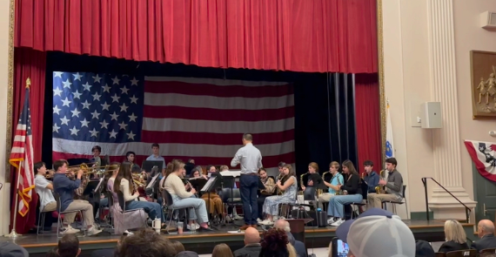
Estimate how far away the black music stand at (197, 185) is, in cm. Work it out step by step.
Edges: (188, 179), (199, 191)
Actual size ≈ 28.6 cm
Size in the image = sqrt((199 - 188)^2 + (191 - 179)^2) = 16 px
Focal length ≈ 590 px
Distance from the camera = focal length * actual size / size in the image = 590 * 28.6 / 16 = 1054.6 cm
